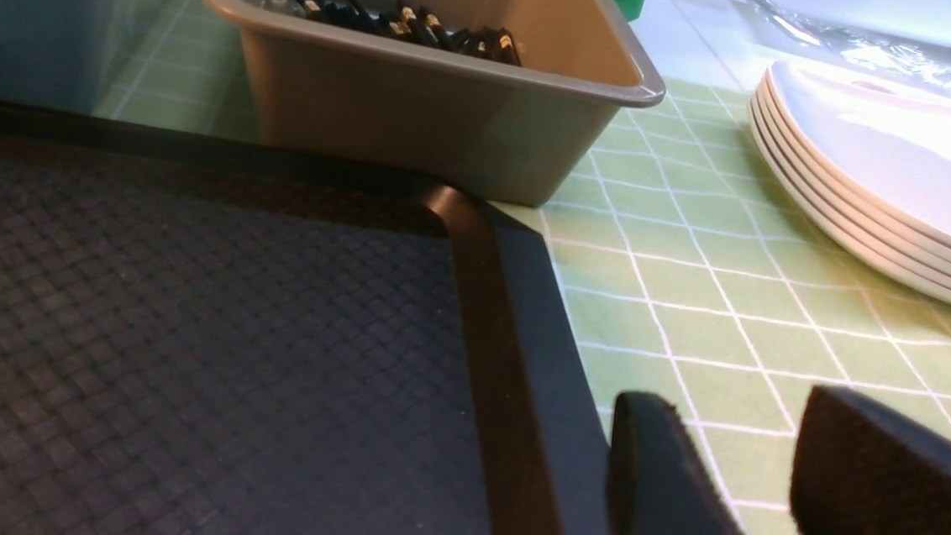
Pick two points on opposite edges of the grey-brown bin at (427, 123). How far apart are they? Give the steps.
Physical size ≈ 20.6 cm
Edge pixels: (247, 68), (654, 68)
Size in the image = 654 − 247 = 407 px
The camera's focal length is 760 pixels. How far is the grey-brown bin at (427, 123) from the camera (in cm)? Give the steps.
Distance = focal length × physical size ÷ size in the image = 760 × 20.6 ÷ 407 = 38.5 cm
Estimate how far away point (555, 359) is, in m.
0.292
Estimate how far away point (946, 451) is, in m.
0.089
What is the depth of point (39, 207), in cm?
32.3
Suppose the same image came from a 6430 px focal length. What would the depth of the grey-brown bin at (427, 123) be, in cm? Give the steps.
Distance = focal length × physical size ÷ size in the image = 6430 × 20.6 ÷ 407 = 325.4 cm
